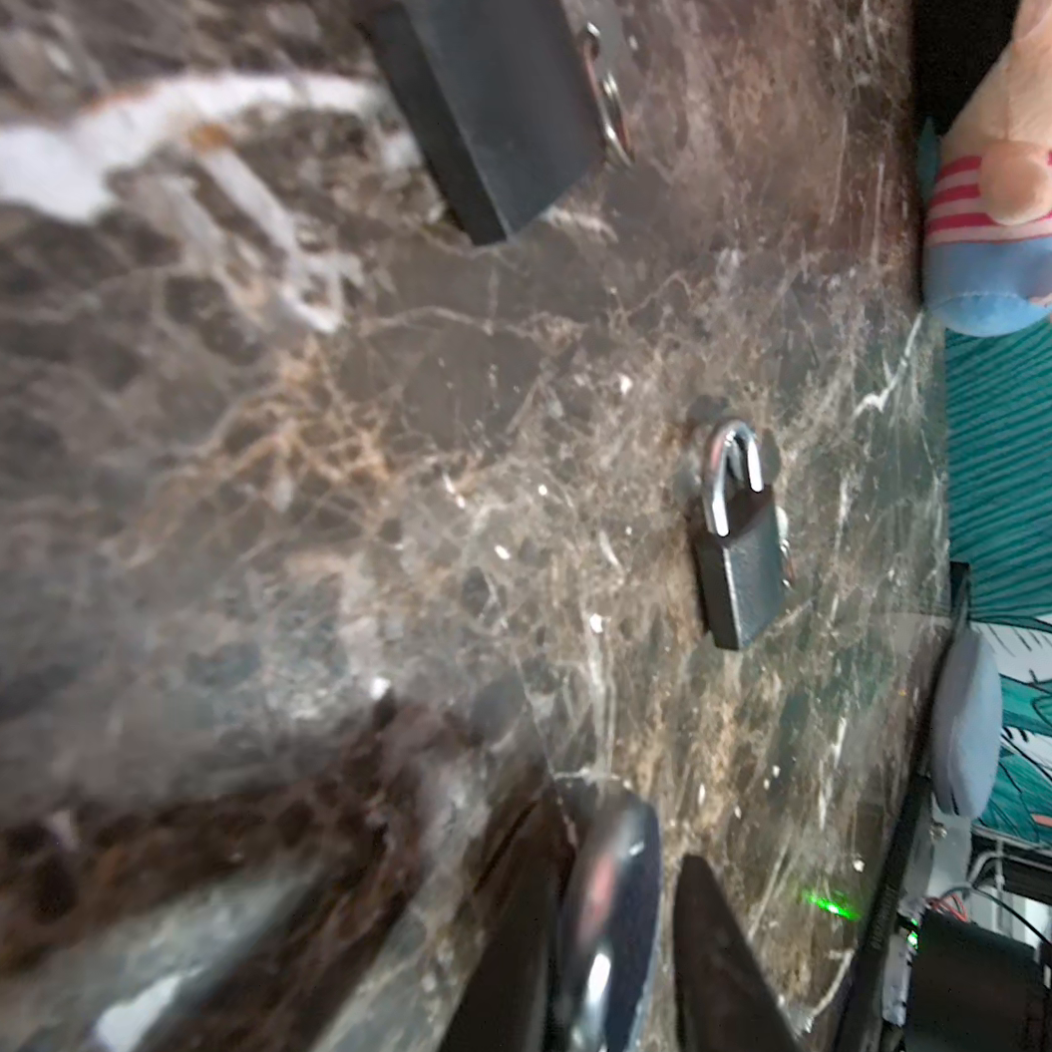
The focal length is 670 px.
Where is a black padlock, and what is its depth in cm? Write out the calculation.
Pixel: (738, 548)
Edge pixels: (724, 422), (750, 644)
Span in pixels = sqrt((750 - 724)^2 + (644 - 422)^2) = 224 px
Real span: about 5.2 cm
Depth = focal length * real span / span in pixels = 670 * 5.2 / 224 = 15.6 cm
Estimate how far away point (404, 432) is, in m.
0.09
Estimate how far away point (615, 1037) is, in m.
0.09
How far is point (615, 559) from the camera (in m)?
0.14
